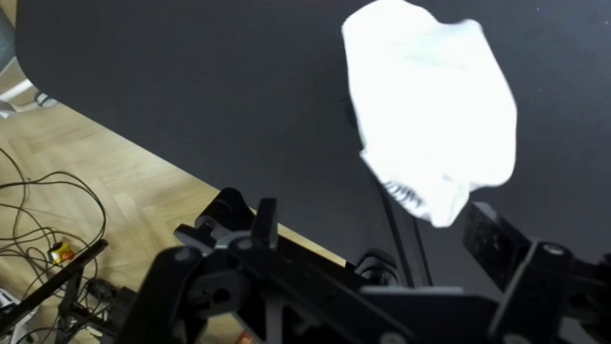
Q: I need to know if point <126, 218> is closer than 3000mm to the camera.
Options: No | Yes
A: Yes
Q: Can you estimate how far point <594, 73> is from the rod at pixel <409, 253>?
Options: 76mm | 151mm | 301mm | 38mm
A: 301mm
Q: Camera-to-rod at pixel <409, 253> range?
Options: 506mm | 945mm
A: 506mm
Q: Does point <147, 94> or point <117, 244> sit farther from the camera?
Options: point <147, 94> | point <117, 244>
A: point <117, 244>
